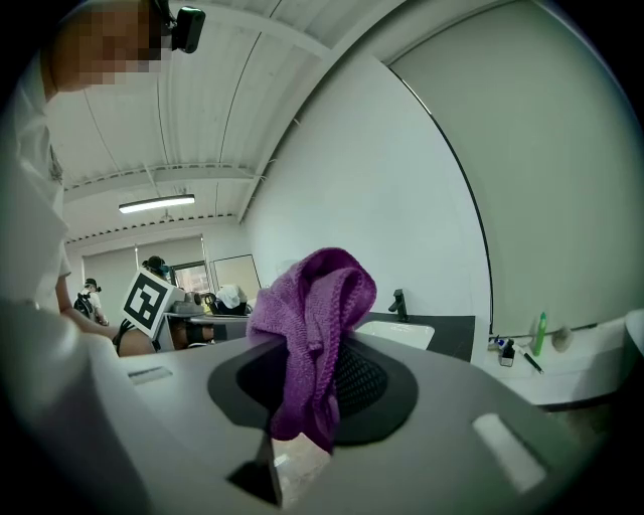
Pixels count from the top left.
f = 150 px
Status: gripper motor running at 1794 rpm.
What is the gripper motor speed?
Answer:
The gripper motor is running at 1794 rpm.
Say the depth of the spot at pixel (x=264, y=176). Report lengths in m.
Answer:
approx. 2.30m
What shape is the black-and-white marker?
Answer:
Square
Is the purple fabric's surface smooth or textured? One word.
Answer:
Textured
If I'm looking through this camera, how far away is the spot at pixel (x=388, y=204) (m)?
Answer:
approx. 0.88m
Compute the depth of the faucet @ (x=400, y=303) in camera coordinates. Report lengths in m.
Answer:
approx. 0.82m
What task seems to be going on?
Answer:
Handling a purple cloth
